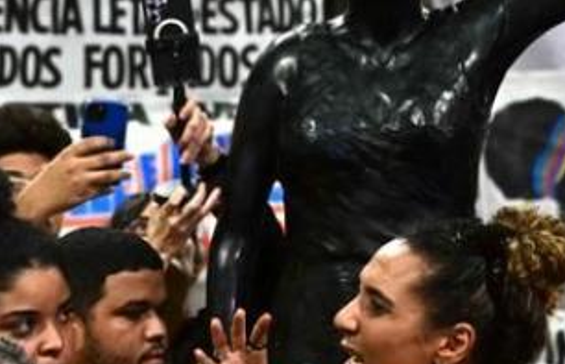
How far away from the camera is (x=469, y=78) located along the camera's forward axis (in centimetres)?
571

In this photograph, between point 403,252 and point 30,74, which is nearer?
point 403,252

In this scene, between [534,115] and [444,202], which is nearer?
[444,202]

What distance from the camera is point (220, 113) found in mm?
11954

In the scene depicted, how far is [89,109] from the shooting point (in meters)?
6.08

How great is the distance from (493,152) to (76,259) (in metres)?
6.81

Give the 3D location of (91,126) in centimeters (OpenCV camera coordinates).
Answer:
(-44, -13, 612)

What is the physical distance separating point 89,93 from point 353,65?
5997mm

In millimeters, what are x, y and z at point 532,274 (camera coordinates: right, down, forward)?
(477, 176, 5043)

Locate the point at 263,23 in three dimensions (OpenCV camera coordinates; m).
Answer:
(-0.09, -0.71, 11.90)

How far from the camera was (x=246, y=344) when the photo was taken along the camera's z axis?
5.25 meters

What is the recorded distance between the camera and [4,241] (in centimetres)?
543

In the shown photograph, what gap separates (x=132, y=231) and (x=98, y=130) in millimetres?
310

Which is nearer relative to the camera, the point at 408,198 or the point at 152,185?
the point at 408,198

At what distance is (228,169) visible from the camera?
5882 millimetres

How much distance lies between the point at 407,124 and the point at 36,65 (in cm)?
626

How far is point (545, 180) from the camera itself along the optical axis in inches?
490

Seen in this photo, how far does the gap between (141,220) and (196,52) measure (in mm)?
1234

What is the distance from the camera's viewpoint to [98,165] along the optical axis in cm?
593

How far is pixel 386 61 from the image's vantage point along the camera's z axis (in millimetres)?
5743

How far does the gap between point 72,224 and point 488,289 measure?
5.98m
